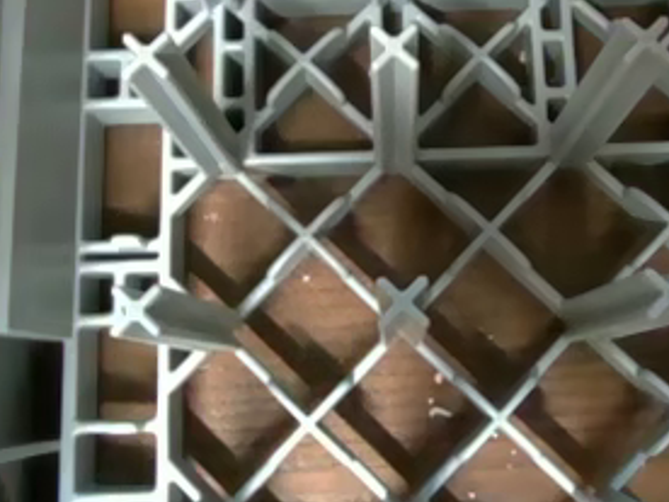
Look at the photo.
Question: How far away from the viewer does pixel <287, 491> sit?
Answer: 24 centimetres.

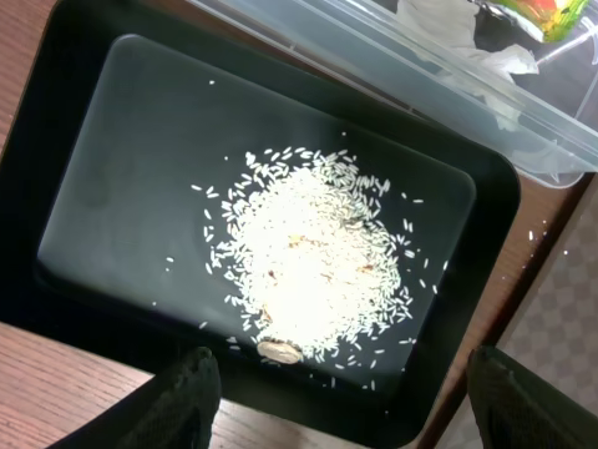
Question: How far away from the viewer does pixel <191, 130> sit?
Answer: 26 centimetres.

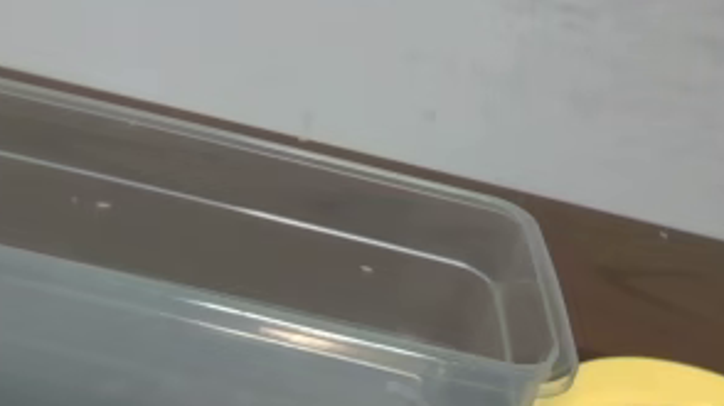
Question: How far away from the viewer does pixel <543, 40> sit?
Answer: 58 centimetres.

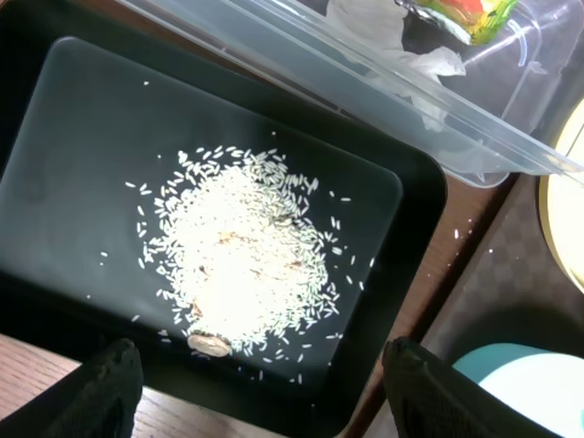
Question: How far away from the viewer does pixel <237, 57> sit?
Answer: 25 centimetres.

